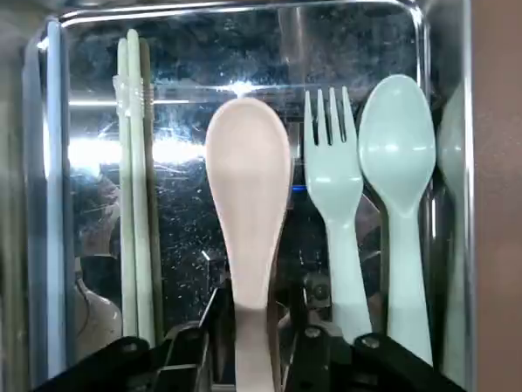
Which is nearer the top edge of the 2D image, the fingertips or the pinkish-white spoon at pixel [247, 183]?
the pinkish-white spoon at pixel [247, 183]

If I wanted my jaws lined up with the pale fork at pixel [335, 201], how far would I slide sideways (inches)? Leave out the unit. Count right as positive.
+1.3

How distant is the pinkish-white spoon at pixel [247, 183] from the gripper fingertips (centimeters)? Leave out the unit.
5.7

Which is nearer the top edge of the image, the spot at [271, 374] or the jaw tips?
the jaw tips

